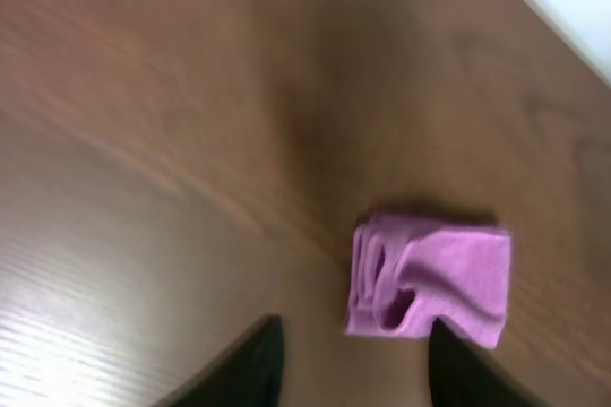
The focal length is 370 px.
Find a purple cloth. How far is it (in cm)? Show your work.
Pixel: (431, 265)
Endpoints: (424, 335), (435, 221)
Size in pixels = √((435 - 424)² + (335 - 221)²) = 115 px
True size ≈ 9.8 cm
Distance = focal length · true size / size in pixels = 370 · 9.8 / 115 = 31.5 cm
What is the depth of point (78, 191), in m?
0.239
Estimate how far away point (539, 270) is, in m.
0.420
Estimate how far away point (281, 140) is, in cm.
29.4
